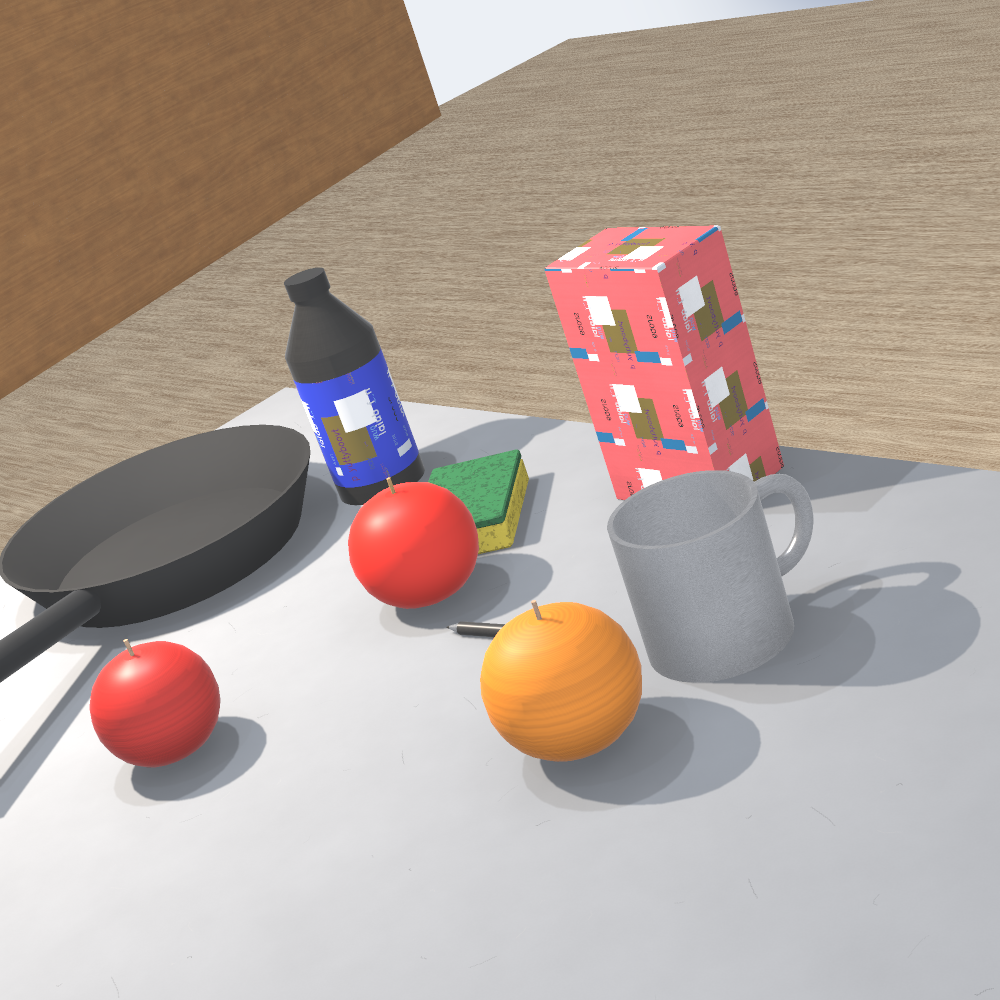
Comparing how far the box @ 664,355 and the pan @ 154,530 are from the camera, the nearer is the box.
The scene depth at the mug @ 711,578 is 84 cm.
The camera sees the point at 725,192 at a depth of 447 cm.
The camera sees the point at 313,441 at a depth of 136 cm.
The point at 902,425 lies at roughly 292 cm from the camera.
